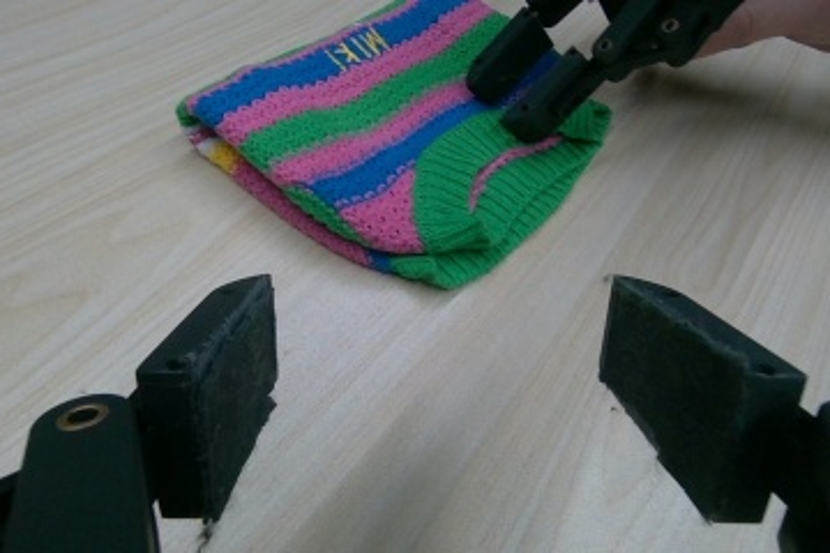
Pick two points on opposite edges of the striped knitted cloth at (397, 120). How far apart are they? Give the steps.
Physical span ~ 13.1 cm
Endpoints: (306, 49), (534, 228)
Apparent span = sqrt((534 - 306)**2 + (228 - 49)**2) = 290 px
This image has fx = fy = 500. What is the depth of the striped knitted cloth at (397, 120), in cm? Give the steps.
Distance = focal length * physical span / apparent span = 500 * 13.1 / 290 = 22.6 cm
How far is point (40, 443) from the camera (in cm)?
6.0
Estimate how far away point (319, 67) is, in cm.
22.3
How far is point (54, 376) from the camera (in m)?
0.150
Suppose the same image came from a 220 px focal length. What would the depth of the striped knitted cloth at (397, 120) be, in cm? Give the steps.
Distance = focal length * physical span / apparent span = 220 * 13.1 / 290 = 9.9 cm
